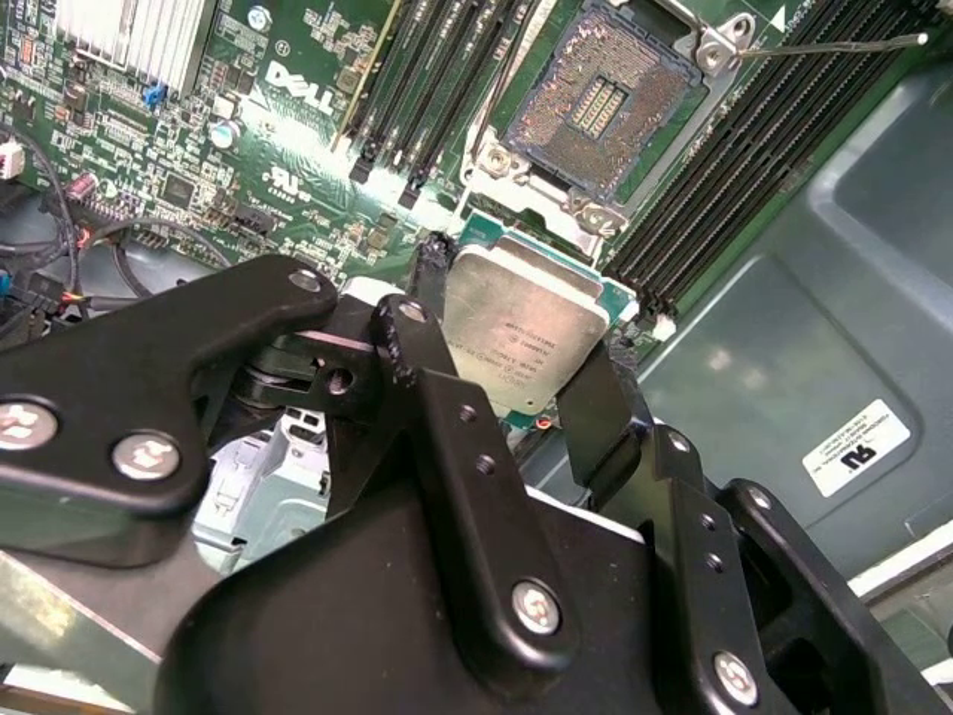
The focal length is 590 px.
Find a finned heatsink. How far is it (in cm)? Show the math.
Location: (146, 37)
Edge pixels: (76, 46), (203, 46)
Span in the image = 203 - 76 = 127 px
Physical span ≈ 4.6 cm
Depth = focal length · physical span / span in the image = 590 · 4.6 / 127 = 21.4 cm
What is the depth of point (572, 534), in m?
0.088
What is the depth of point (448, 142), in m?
0.229
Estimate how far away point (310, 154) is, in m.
0.234
